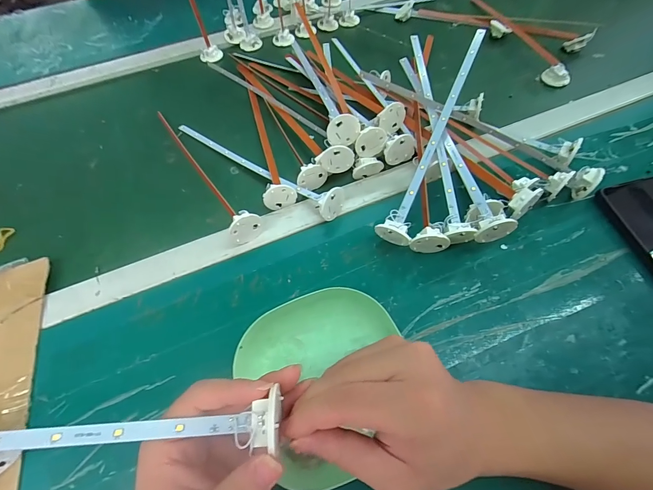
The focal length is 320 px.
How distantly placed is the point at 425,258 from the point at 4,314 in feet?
1.432

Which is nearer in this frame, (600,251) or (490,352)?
(490,352)

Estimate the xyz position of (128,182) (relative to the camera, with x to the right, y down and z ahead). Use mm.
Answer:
(-262, -83, 432)

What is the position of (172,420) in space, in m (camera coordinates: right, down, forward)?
(-0.086, 0.099, 0.181)

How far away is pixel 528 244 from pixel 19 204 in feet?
2.054

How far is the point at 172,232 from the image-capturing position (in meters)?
0.389

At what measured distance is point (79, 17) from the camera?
686 mm

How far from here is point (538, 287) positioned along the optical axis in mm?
320

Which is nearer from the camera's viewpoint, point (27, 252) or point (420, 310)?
point (420, 310)

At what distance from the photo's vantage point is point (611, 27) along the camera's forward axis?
56.5 centimetres

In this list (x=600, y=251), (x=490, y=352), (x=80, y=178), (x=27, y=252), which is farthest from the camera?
(x=80, y=178)

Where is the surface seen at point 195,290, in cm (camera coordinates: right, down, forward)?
(-13.6, 4.8, 33.9)

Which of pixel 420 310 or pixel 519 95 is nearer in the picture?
pixel 420 310

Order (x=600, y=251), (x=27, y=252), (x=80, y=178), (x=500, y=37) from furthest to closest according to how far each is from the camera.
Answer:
1. (x=500, y=37)
2. (x=80, y=178)
3. (x=27, y=252)
4. (x=600, y=251)

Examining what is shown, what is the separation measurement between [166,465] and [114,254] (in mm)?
279

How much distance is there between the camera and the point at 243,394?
0.590ft

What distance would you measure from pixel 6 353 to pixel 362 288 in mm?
349

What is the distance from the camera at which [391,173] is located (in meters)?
0.407

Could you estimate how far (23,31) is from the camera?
2.186 ft

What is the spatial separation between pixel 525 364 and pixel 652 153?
343 mm

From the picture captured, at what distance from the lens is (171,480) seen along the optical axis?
0.174 m

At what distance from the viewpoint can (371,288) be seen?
32.9 cm

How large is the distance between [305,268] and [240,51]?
47.8cm
